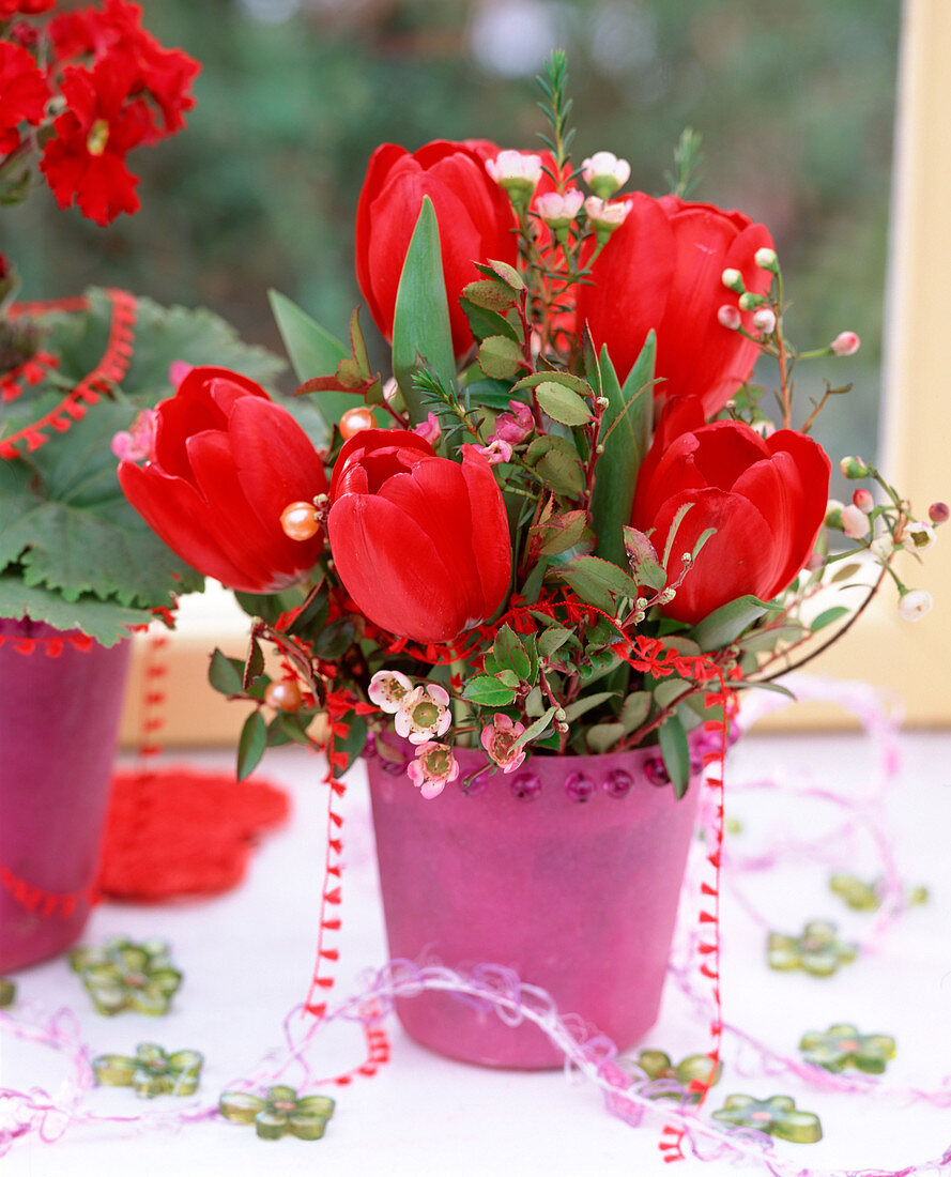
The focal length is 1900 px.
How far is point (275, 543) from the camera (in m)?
0.526
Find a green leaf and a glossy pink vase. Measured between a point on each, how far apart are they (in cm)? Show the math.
Green leaf: pixel (622, 449), depth ≈ 52.4 cm
Glossy pink vase: pixel (535, 892), depth ≈ 55.3 cm
Offset in the image plane ≈ 12.9 cm
Depth offset = 55.3 − 52.4 = 2.9 cm
Distance = √(offset in the image plane² + depth offset²) = √(12.9² + 2.9²) = 13.2 cm
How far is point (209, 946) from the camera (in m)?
0.667
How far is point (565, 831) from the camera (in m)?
0.547
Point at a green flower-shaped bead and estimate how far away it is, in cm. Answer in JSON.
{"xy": [278, 1113], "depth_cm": 55.0}
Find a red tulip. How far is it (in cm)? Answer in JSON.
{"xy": [227, 480], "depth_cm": 51.5}
